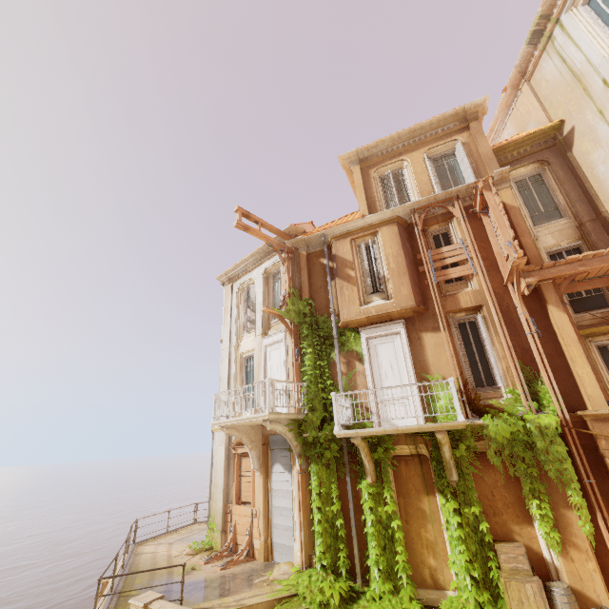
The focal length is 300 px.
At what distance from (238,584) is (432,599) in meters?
5.58

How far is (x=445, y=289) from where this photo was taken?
11.4 metres

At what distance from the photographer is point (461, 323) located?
10906mm

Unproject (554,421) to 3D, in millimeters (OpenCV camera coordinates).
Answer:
(6569, 3065, 8008)

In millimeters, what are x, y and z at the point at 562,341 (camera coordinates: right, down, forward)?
(7556, 1072, 8906)

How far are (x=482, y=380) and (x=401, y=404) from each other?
9.08 feet

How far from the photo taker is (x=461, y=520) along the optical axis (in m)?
8.29

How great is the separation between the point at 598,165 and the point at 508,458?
1097 centimetres

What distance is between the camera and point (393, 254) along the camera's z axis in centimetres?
1184

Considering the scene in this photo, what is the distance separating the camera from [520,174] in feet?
43.8

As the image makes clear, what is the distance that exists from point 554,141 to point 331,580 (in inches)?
711

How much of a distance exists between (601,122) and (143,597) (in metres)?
20.0

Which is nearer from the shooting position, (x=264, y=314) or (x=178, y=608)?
(x=178, y=608)

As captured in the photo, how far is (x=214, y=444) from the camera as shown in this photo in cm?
1441

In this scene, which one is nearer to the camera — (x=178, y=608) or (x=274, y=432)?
(x=178, y=608)

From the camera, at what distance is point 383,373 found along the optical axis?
427 inches

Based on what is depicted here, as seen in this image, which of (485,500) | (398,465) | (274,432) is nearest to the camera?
(485,500)

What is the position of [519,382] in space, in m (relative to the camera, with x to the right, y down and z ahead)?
(6.31, 2.28, 8.95)

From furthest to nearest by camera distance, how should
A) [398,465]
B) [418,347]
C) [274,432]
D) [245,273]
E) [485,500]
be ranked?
1. [245,273]
2. [274,432]
3. [418,347]
4. [398,465]
5. [485,500]

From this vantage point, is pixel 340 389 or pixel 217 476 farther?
pixel 217 476

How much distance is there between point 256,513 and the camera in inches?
459

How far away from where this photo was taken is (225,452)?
45.1 ft

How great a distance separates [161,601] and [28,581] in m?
47.5
